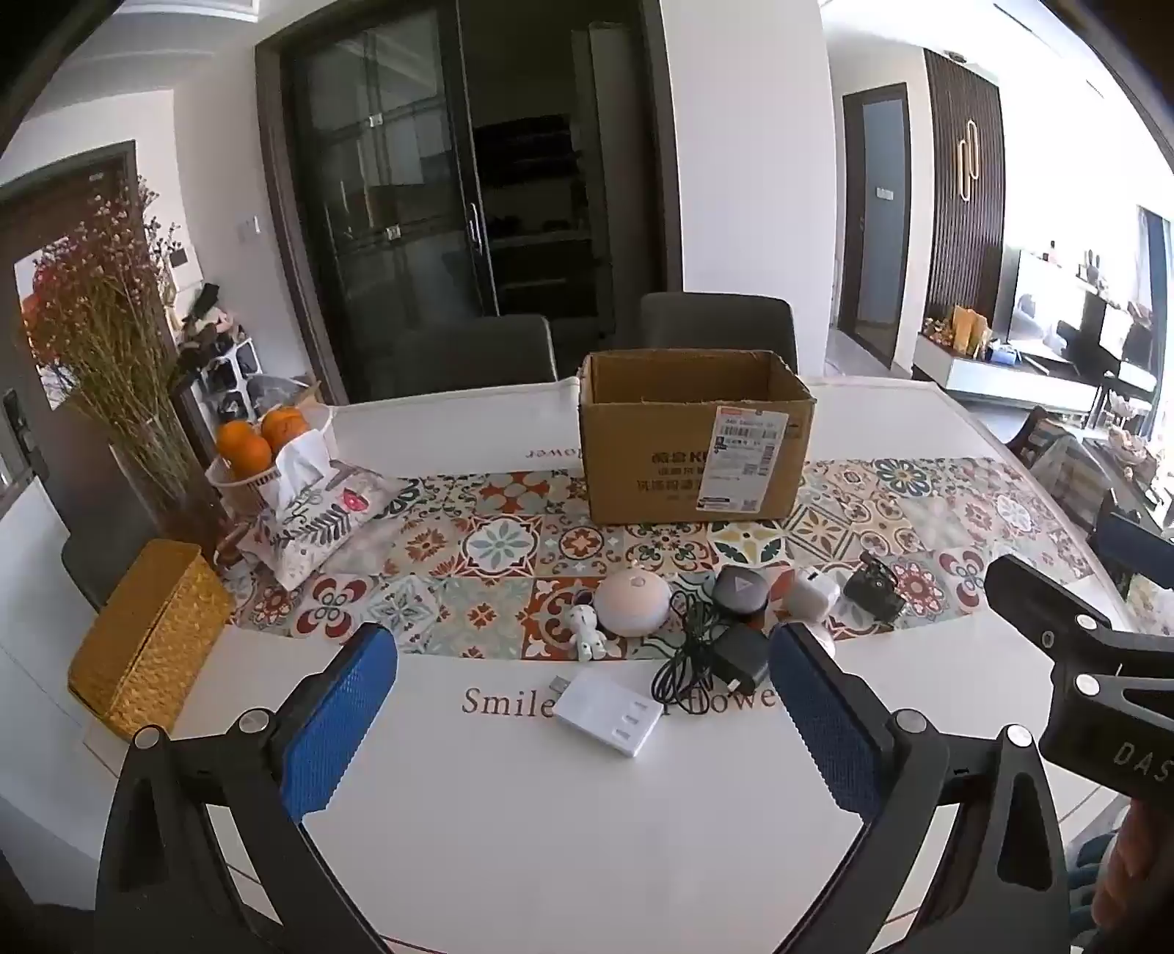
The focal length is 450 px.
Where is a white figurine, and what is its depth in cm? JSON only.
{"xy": [580, 617], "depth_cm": 38.1}
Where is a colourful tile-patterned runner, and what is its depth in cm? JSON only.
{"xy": [475, 564], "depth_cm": 47.9}
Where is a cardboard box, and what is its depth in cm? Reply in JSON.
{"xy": [654, 442], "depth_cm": 43.2}
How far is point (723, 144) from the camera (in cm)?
110.9
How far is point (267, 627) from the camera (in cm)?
41.9
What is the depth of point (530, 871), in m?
0.235
